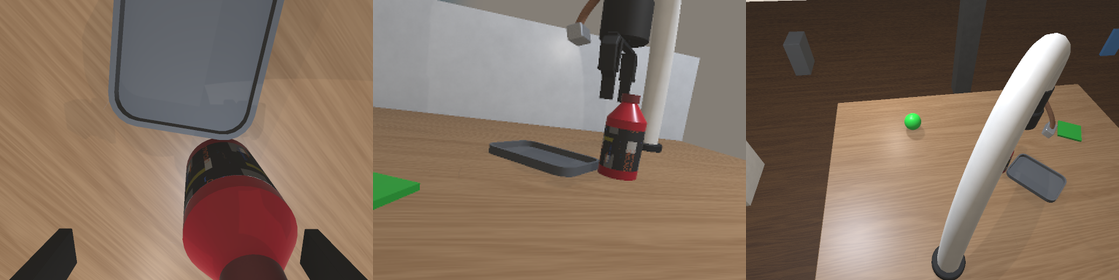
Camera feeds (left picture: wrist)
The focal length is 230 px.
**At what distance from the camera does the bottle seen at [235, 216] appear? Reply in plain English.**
It's roughly 4.5 inches from the lens.

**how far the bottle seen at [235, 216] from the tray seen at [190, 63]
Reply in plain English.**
I'd say 5.1 inches.

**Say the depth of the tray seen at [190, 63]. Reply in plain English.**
I'd estimate 7.6 inches.

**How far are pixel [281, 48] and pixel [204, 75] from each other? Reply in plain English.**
It's about 2.6 inches.

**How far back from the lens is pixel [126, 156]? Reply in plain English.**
That's 8.7 inches.

